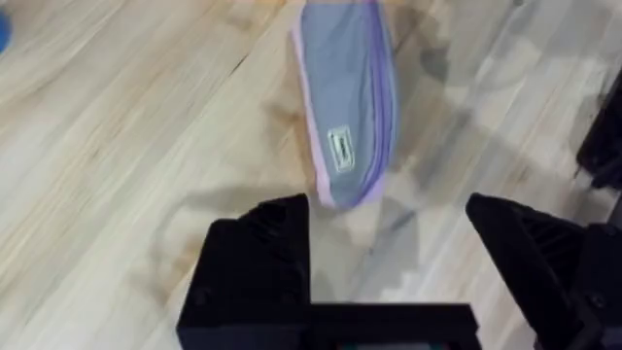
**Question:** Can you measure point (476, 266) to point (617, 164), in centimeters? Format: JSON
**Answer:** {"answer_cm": 20.6}

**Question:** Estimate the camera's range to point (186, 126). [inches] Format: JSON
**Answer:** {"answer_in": 14.6}

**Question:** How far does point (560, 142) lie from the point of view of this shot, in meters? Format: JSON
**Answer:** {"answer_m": 0.423}

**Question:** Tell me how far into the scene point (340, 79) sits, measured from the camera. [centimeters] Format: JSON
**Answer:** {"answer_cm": 33.1}

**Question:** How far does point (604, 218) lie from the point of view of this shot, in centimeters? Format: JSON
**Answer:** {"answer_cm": 41.6}

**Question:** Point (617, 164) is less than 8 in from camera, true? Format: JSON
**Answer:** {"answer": false}

